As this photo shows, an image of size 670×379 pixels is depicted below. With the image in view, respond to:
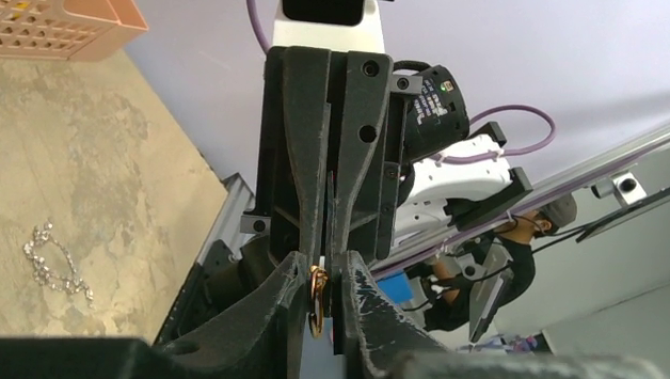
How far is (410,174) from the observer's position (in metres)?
0.39

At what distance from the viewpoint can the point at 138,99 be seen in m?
0.69

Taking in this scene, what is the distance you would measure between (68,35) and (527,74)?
26.31 inches

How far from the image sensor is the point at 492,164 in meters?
0.49

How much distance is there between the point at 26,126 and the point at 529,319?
10.345ft

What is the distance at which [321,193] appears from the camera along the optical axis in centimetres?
18.2

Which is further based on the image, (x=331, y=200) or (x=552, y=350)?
(x=552, y=350)

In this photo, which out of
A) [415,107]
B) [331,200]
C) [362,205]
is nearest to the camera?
[331,200]

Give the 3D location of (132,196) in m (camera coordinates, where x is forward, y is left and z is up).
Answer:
(0.581, 0.252, -0.009)

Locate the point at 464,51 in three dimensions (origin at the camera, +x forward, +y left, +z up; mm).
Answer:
(741, -213, 226)

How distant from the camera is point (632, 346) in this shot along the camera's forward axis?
2671mm

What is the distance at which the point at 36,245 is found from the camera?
430mm

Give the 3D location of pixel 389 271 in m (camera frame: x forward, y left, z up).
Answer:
(0.861, -0.104, -0.154)

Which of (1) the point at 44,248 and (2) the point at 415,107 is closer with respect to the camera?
(2) the point at 415,107

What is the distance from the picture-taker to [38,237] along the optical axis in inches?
17.15

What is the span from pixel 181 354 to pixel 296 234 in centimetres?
15.5

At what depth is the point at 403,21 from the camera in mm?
722

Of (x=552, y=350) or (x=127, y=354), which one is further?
(x=552, y=350)

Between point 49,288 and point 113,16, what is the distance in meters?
0.33

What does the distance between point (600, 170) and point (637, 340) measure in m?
2.50

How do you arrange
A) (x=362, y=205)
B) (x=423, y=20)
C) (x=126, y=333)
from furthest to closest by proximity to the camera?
1. (x=423, y=20)
2. (x=126, y=333)
3. (x=362, y=205)

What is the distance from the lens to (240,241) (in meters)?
0.77

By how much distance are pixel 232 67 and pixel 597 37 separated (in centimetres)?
60.4
